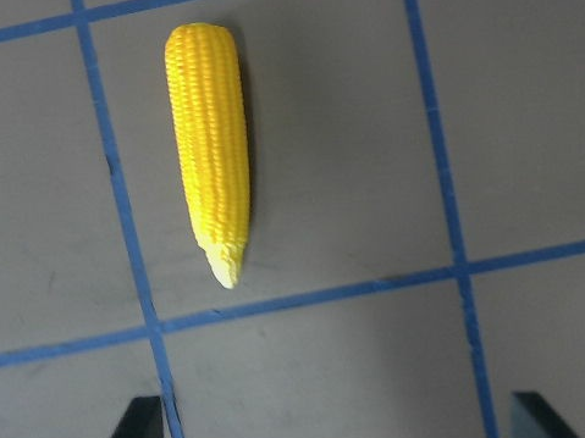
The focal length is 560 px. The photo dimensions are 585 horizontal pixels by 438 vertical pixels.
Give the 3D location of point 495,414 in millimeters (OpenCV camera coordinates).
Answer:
(156, 150, 440)

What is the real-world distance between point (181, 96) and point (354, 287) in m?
0.19

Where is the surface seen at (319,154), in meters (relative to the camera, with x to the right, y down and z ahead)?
(0.020, -0.048, 0.421)

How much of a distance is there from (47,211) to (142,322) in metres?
0.11

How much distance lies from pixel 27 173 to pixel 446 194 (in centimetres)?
31.7

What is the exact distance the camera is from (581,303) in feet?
1.41

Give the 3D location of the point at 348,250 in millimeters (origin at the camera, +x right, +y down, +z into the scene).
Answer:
(43, 24, 429)

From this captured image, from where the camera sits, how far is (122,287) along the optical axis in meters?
0.44

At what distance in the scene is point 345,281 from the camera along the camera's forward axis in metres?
0.43

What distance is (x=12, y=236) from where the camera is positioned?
433 mm

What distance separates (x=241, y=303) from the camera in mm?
436

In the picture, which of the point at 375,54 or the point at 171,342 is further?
the point at 171,342

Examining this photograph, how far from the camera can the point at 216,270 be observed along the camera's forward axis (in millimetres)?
407

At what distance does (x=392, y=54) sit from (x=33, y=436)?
40.7 centimetres

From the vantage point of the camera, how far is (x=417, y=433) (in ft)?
1.46

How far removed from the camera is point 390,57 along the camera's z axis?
0.41 metres

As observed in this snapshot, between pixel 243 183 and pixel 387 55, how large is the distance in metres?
0.14

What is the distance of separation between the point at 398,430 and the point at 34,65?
1.288 feet

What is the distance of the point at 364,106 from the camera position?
41.5 cm

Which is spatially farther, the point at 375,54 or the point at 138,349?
the point at 138,349
